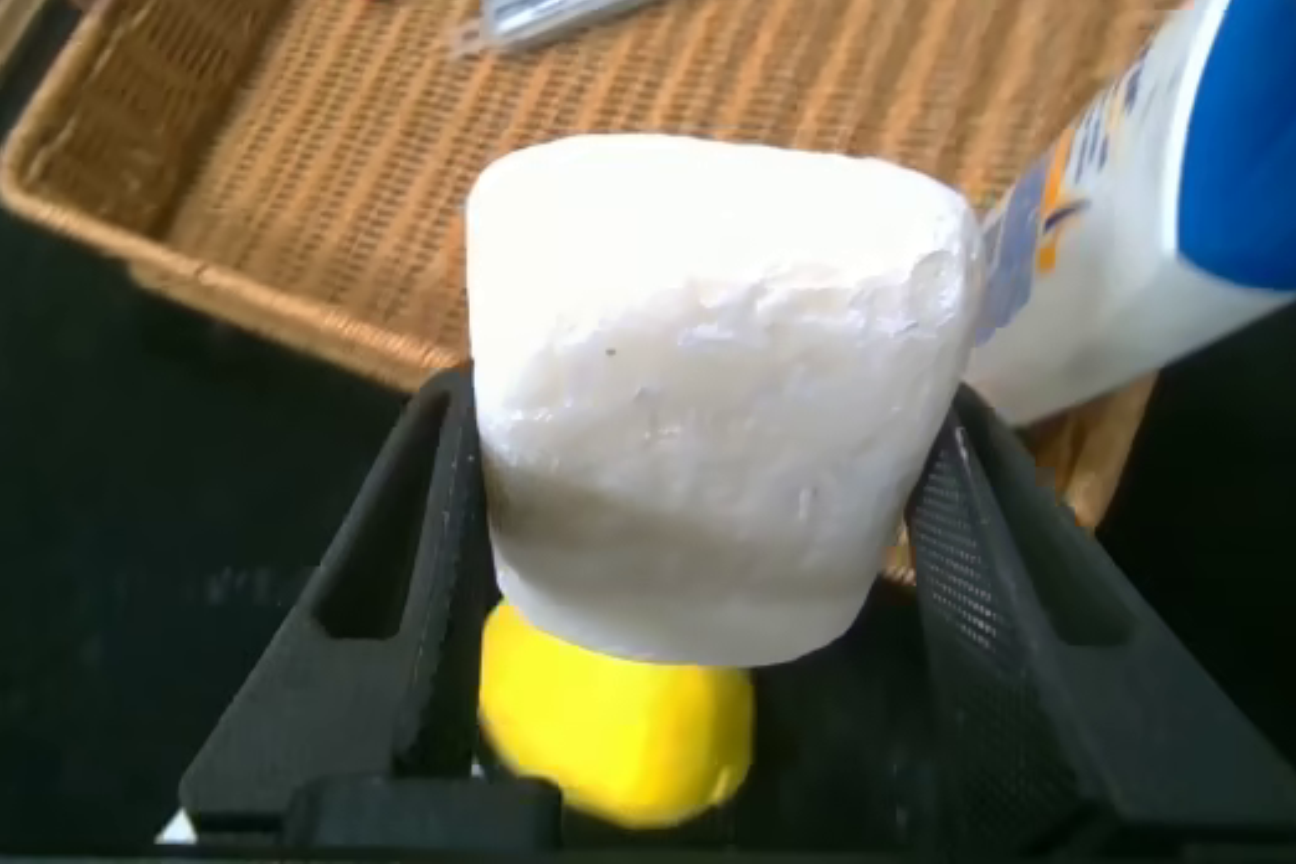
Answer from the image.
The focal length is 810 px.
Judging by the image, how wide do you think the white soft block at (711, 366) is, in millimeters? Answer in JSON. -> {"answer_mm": 62}
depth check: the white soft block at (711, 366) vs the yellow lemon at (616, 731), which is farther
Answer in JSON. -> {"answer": "yellow lemon"}
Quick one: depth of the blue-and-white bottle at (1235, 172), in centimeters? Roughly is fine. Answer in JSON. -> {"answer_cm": 11}
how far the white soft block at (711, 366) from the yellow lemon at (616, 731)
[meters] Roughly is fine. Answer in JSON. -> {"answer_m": 0.13}
